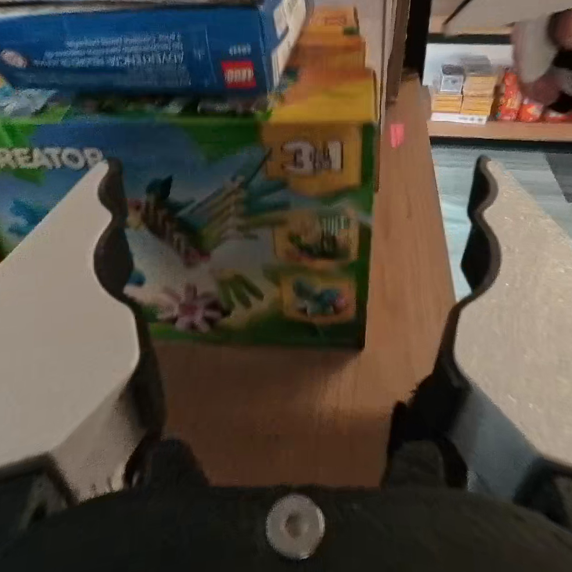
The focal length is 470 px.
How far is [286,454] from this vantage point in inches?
12.37

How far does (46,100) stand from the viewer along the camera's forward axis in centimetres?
24.7

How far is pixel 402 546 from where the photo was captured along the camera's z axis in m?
0.05

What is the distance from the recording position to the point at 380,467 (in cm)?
30.5

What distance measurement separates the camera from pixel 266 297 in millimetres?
321

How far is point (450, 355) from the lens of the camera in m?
0.07

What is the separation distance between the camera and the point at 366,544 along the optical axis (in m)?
0.05
